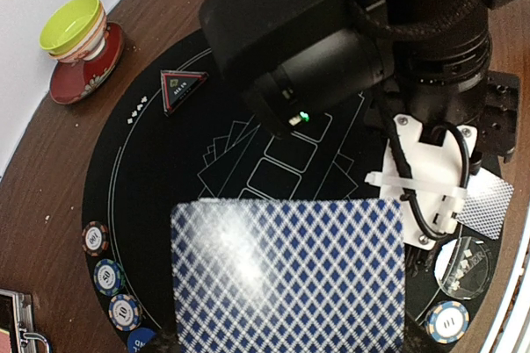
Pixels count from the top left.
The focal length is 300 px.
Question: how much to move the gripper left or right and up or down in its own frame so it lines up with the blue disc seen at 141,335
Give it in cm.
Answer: Aligning the claw with the blue disc seen at 141,335 in the end effector's frame takes 15.3 cm to the left and 17.6 cm down.

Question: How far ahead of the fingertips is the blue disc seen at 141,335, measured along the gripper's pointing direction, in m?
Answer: I'd say 0.083 m.

